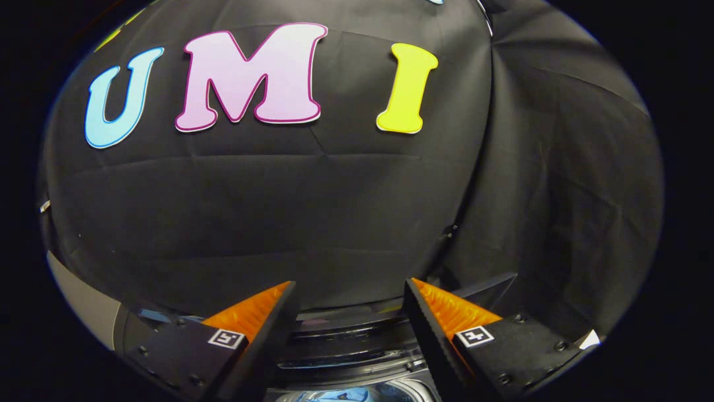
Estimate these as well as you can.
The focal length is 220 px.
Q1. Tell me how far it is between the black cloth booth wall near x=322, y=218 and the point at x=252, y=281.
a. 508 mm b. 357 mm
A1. b

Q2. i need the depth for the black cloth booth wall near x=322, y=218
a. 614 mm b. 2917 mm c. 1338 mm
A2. a

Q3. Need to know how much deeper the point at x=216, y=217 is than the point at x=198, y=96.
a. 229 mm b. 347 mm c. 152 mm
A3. c

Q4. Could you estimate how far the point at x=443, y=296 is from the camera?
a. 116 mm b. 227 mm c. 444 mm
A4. a

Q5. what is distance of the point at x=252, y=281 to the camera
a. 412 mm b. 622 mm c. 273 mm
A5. b

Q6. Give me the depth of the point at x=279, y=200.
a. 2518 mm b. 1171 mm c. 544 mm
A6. c

